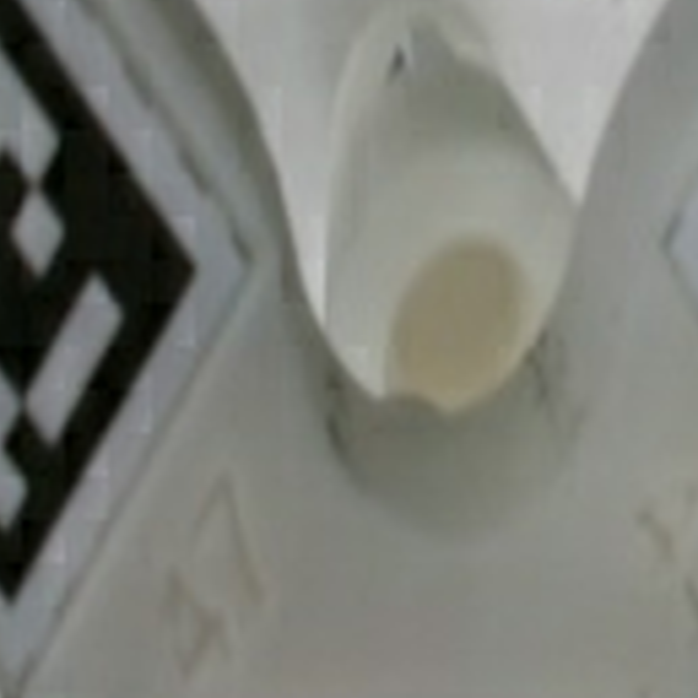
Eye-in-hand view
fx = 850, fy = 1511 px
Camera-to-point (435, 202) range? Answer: 12.0 centimeters
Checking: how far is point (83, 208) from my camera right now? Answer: 5.8 centimeters
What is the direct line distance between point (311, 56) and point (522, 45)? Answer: 5.2 centimeters
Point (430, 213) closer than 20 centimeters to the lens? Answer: yes
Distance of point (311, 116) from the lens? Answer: 21.2 centimeters
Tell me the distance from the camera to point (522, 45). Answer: 20.9 centimeters
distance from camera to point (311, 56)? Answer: 20.9 centimeters
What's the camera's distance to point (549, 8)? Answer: 20.7 centimeters
